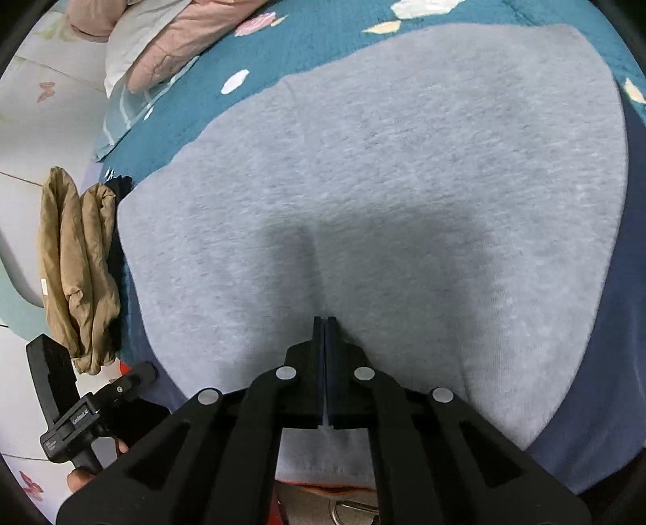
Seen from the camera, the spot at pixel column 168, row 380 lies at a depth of 171mm.
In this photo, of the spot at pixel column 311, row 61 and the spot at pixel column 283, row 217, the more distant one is the spot at pixel column 311, row 61.
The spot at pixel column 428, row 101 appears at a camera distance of 101mm.
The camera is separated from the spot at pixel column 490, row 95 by 86mm.
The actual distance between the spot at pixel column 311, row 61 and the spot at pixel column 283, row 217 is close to 141mm.
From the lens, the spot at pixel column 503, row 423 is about 68mm away.
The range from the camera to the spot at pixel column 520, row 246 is 77mm.
